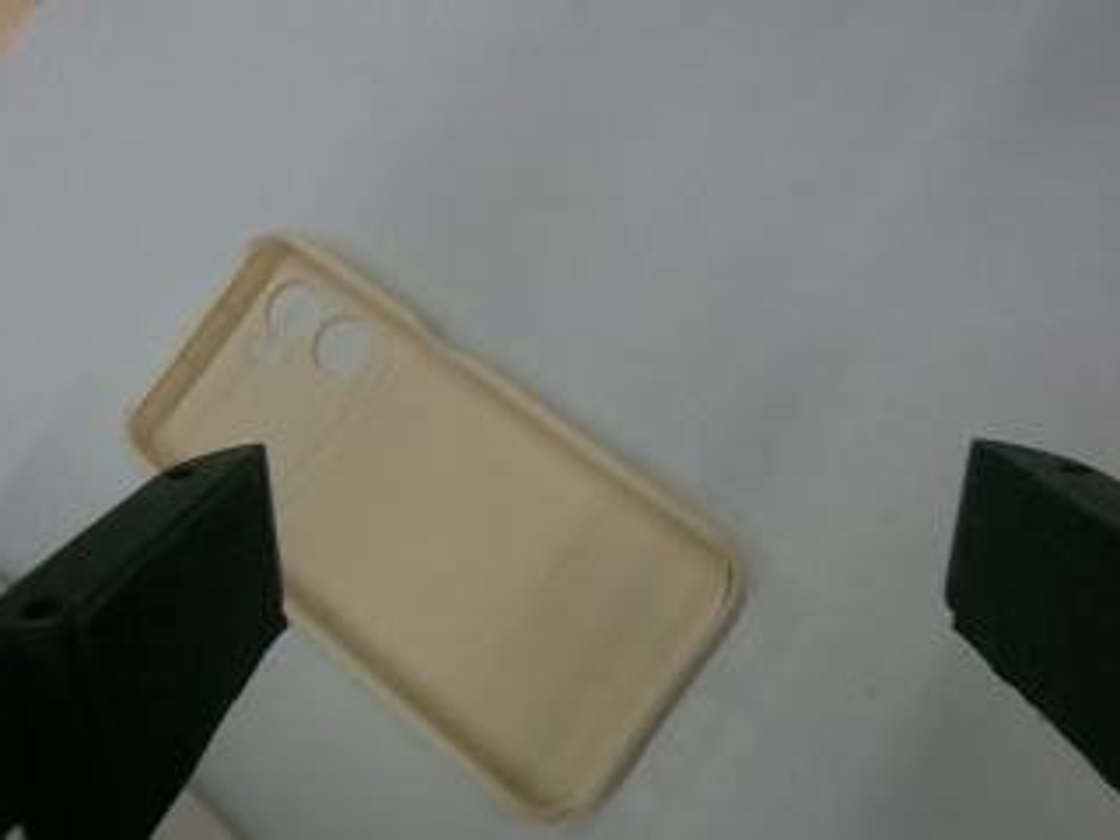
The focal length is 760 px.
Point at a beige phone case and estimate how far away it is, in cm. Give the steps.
Pixel: (442, 561)
Opposite edges: (336, 645), (523, 391)
Apparent size = sqrt((523 - 336)^2 + (645 - 391)^2) = 315 px
Physical size ≈ 8.5 cm
Distance = focal length * physical size / apparent size = 760 * 8.5 / 315 = 20.5 cm
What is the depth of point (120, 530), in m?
0.07
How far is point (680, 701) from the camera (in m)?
0.18
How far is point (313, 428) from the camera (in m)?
0.22
